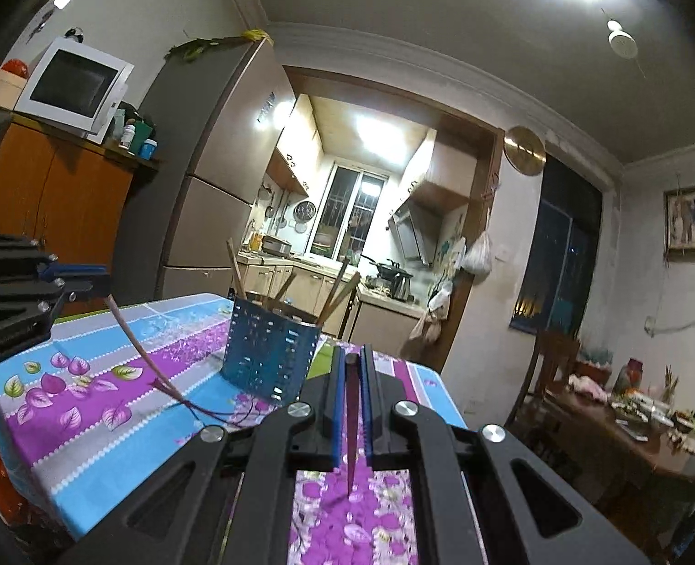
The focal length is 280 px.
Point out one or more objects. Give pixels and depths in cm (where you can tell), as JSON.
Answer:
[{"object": "blue perforated utensil holder", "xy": [269, 351], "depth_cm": 38.7}, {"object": "dark dining table", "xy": [607, 425]}]

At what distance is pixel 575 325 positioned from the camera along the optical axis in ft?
5.594

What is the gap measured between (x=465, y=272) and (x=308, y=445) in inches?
66.67

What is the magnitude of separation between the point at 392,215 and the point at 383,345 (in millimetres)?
1800

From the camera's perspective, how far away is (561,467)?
3.494ft

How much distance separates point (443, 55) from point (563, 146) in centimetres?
112.5

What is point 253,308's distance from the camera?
0.395 metres

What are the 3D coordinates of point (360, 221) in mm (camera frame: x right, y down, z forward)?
(182, -850, 3822)

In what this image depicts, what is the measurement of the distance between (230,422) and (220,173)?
3.399ft

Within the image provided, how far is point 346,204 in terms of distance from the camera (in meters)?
3.800

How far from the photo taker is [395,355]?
1.873 meters

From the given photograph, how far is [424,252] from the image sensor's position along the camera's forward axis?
246.5 cm

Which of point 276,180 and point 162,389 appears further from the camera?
point 276,180

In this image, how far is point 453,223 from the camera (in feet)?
7.030

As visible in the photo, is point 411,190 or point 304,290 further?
point 304,290

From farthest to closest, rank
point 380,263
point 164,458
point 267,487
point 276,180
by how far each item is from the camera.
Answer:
point 276,180 > point 380,263 > point 164,458 > point 267,487

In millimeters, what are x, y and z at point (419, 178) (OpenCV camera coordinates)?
(548, -796, 1994)

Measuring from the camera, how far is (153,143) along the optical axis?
31.38 inches
